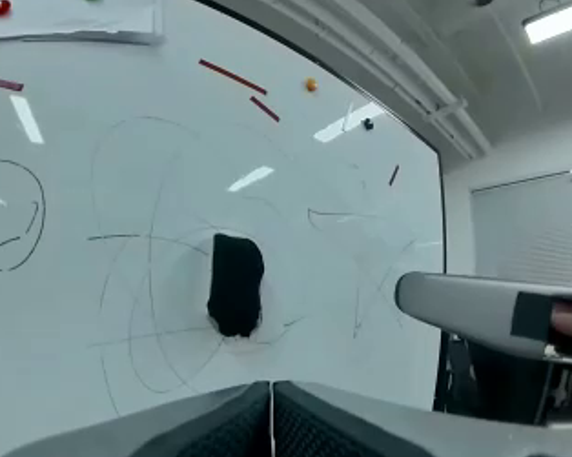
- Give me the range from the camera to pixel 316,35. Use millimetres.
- 1648mm
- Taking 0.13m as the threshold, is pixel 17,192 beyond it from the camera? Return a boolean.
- true
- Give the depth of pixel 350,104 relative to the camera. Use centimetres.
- 62.6cm
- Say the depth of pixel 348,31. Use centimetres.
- 160.2cm
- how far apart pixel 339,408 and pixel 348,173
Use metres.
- 0.538m
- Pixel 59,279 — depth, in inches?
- 10.1in
